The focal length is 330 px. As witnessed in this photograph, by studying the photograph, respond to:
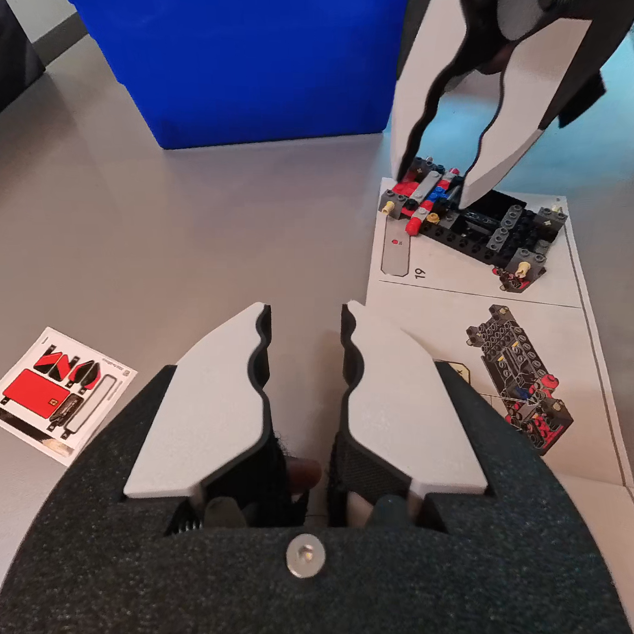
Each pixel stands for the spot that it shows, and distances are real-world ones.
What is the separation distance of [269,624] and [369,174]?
0.27 m

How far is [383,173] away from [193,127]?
151 mm

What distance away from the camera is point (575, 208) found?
23.6 centimetres

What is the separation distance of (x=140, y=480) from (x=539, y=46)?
231 millimetres

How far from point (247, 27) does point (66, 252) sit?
0.599 ft

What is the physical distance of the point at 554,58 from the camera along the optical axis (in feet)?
0.52

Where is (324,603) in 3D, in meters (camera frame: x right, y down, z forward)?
(0.001, 0.039, 0.044)

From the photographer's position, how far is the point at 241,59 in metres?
0.22

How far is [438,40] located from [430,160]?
0.08 metres

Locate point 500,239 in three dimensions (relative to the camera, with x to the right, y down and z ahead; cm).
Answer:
(11.2, -4.7, 20.6)

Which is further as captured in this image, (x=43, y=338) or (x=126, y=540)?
(x=43, y=338)

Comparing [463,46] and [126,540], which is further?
[463,46]

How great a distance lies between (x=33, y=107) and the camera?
301mm

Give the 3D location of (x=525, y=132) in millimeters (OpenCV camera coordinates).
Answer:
(107, -94, 176)

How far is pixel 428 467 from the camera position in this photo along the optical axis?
0.216 ft

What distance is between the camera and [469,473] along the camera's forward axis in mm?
65

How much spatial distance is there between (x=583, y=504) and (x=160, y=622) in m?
0.17

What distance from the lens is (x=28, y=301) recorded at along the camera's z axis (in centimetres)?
19.7

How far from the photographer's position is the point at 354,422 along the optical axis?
0.248 ft

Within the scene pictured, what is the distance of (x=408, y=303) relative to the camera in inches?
7.73
